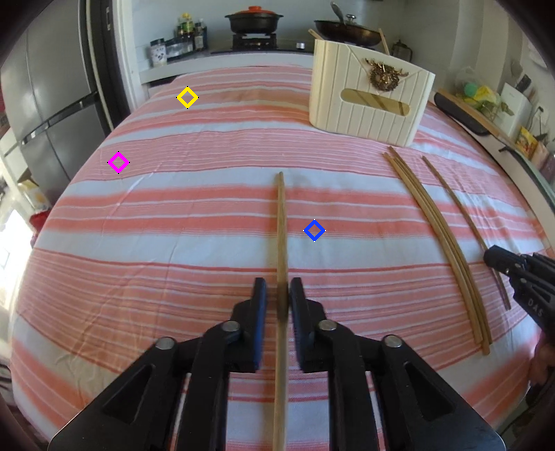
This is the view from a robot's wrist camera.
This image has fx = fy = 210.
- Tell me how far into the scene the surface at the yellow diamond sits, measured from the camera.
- 346 mm.
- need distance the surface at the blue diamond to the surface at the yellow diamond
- 387 mm.
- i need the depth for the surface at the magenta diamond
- 212 mm.
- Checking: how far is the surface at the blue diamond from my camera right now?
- 157 mm.
